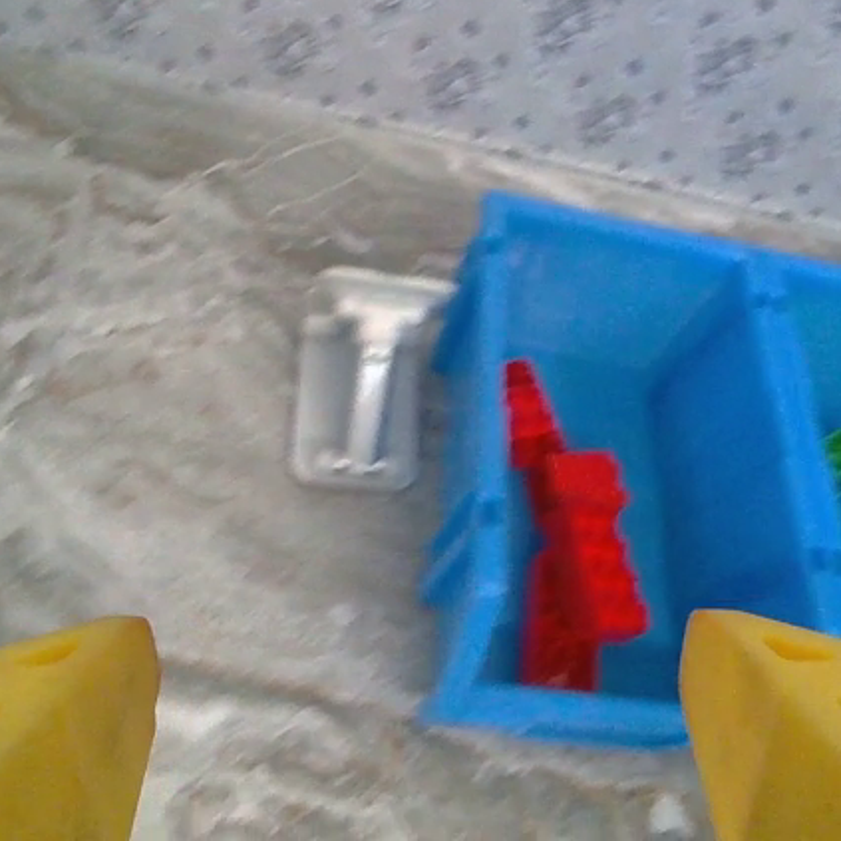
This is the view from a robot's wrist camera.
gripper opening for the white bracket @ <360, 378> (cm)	7
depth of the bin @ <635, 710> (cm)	33
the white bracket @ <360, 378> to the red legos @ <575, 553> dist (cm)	13
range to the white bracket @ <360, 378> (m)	0.39
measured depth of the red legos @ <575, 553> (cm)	37
